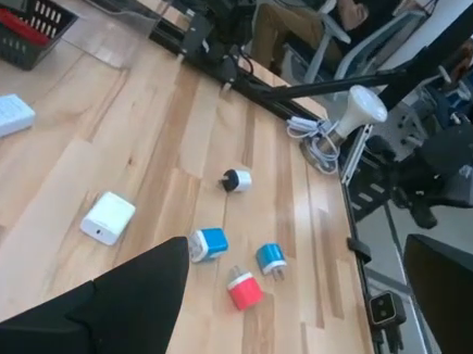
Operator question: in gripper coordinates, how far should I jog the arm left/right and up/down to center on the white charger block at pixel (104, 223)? 183 millimetres left and 102 millimetres down.
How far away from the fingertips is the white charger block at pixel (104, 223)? 315 millimetres.
